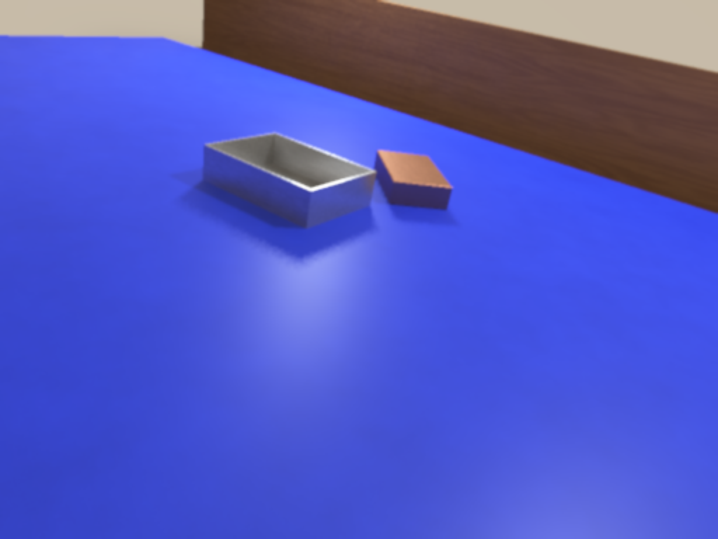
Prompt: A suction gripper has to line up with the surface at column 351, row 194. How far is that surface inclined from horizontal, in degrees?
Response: 90

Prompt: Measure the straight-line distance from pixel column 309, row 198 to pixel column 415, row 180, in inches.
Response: 5.1

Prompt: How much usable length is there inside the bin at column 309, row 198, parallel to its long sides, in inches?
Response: 4.7

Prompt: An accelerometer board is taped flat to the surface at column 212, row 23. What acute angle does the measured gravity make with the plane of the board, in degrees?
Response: 0

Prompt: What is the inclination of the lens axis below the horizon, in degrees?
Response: 27

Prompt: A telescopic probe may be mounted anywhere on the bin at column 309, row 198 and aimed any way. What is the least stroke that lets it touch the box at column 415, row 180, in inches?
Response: 0.8

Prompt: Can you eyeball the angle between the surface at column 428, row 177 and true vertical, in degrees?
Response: 89

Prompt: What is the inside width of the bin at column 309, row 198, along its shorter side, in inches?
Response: 3.3

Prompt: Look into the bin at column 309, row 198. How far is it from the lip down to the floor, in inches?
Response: 1.2

